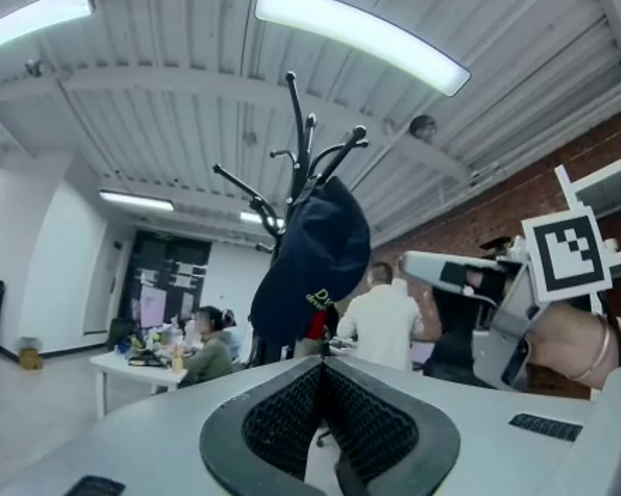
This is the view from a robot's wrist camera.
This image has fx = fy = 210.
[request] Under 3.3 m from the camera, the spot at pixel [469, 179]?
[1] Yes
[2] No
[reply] 1
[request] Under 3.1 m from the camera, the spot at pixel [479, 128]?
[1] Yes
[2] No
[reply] 1
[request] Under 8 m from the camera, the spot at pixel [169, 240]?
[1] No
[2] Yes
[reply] 2
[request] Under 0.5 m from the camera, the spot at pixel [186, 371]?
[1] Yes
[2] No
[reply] 2
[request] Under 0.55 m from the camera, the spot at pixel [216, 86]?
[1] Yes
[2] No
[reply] 2
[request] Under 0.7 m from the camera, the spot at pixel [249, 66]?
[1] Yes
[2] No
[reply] 2
